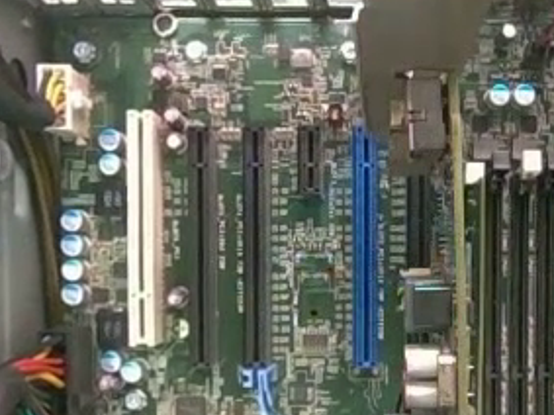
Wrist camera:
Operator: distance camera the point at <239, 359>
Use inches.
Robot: 11.6 inches
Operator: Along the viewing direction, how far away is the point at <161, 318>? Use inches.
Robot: 11.5 inches
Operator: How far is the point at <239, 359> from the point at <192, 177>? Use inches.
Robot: 2.8 inches
